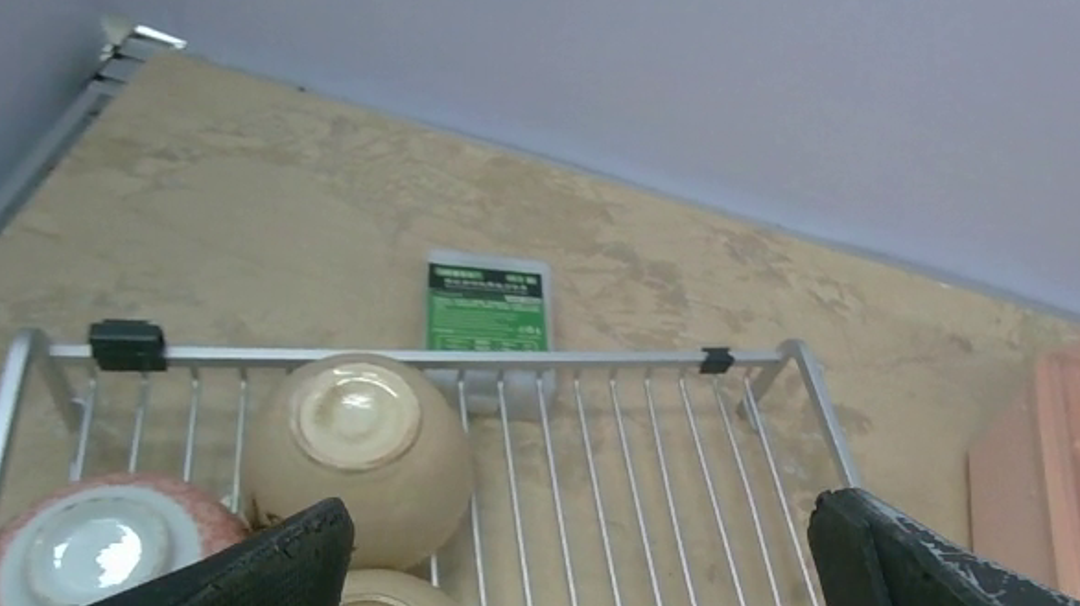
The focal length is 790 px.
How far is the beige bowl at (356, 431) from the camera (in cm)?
36.9
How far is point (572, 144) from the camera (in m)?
0.679
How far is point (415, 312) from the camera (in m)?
0.540
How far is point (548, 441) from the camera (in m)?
0.504
